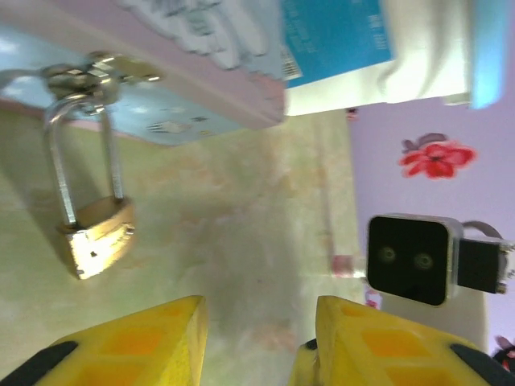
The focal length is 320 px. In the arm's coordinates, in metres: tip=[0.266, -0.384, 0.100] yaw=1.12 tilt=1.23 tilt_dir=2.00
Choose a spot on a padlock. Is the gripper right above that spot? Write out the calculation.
Padlock: pixel (98, 241)
Going straight down, the gripper lands at: (87, 287)
Error right in the image ≈ -0.010 m, after correcting for the viewing angle (in raw pixels, the point is right of the landing spot)
Error up in the image ≈ 0.018 m
Image right, in the arm's axes = (cos(yaw), sin(yaw)) = (cos(1.12), sin(1.12)) = (0.436, 0.900)
Image up, in the arm's axes = (-sin(yaw), cos(yaw)) = (-0.900, 0.436)
Move = error right × image right + error up × image up = -0.010 × (0.436, 0.900) + 0.018 × (-0.900, 0.436) = (-0.021, -0.001) m
Goal = tip + move = (0.266, -0.384) + (-0.021, -0.001) = (0.245, -0.385) m
Distance to move = √((-0.021)² + (-0.001)²) = 0.021 m
Lined up (within 0.02 m)? 0.021 ≥ 0.02, so no
